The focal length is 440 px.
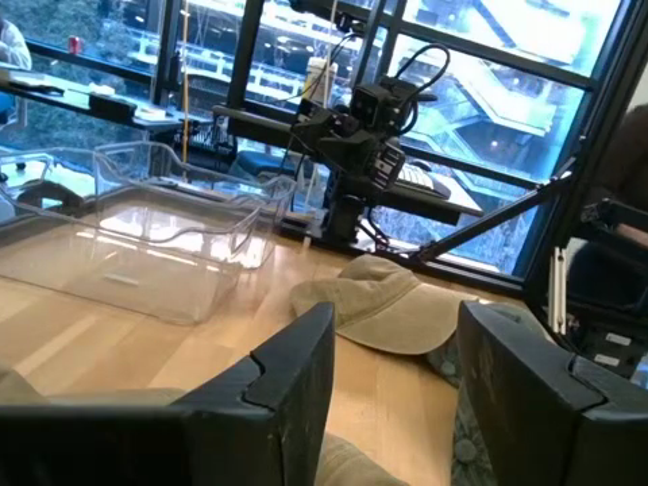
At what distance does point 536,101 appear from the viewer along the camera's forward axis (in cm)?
314.5

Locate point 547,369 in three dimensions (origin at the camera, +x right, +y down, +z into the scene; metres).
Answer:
(0.035, 0.020, 0.065)

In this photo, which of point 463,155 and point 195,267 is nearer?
point 195,267

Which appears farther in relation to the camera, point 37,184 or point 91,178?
point 91,178

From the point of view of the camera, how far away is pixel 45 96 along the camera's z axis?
192.9 centimetres

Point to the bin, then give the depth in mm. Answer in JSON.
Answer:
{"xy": [124, 242], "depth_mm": 437}

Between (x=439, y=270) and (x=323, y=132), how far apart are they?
1.100 feet

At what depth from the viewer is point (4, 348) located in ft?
1.173

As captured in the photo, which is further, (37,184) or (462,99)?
(462,99)

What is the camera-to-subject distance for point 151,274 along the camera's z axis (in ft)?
1.482

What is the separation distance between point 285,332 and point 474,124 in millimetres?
3471

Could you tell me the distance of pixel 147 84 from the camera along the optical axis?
10.650ft

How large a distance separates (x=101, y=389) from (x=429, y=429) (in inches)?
10.54

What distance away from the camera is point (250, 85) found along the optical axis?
125.8 centimetres

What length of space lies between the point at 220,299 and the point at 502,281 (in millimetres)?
527

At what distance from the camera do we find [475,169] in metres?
3.320

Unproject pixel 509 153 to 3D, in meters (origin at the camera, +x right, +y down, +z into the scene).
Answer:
(1.431, -0.692, 3.263)

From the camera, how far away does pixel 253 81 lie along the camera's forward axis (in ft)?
4.146
